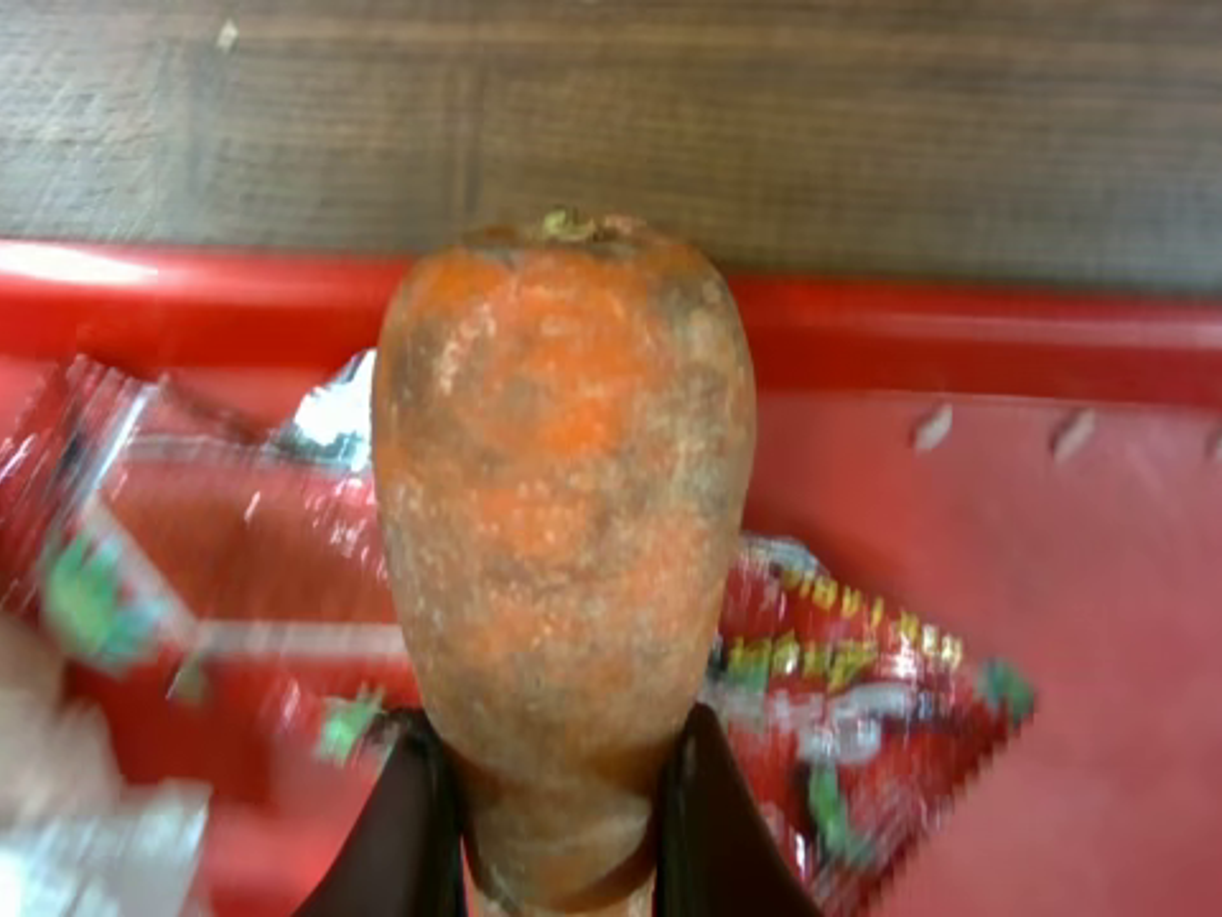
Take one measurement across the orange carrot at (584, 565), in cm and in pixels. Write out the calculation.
True span ≈ 3.1 cm
Endpoints: (388, 565), (729, 565)
Span in pixels = 729 - 388 = 341 px
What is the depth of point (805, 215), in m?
0.109
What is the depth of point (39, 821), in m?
0.082
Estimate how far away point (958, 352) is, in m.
0.103
